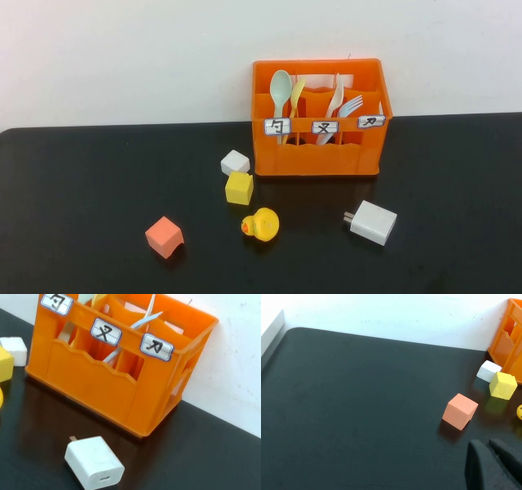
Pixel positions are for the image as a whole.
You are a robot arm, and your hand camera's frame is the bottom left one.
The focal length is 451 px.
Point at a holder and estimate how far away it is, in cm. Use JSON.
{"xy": [95, 383], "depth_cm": 56.6}
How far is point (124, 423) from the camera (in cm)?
57.5
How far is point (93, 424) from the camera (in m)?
0.572
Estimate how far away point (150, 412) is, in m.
0.547
